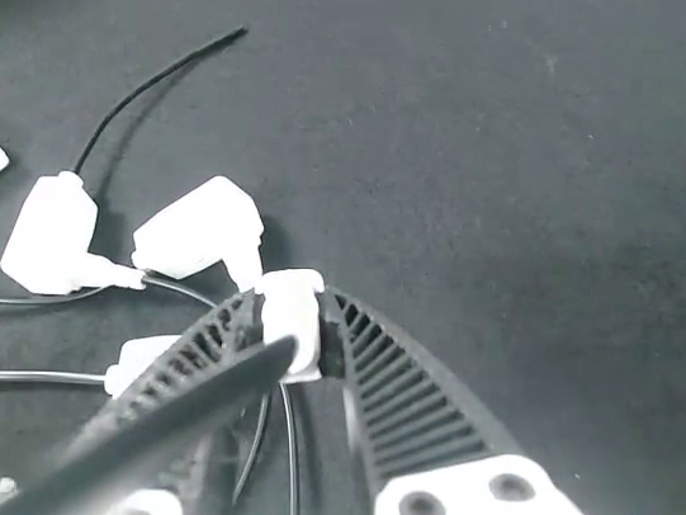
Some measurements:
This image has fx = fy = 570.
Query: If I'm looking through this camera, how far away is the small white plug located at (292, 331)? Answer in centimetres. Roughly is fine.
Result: 12
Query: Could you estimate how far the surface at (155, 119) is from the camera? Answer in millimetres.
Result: 296
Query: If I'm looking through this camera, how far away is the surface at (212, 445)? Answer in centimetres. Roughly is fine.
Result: 9
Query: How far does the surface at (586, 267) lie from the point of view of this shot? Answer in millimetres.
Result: 228
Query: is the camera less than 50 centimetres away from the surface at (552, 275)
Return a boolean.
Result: true
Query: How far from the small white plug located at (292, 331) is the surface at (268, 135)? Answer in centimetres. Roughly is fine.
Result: 18
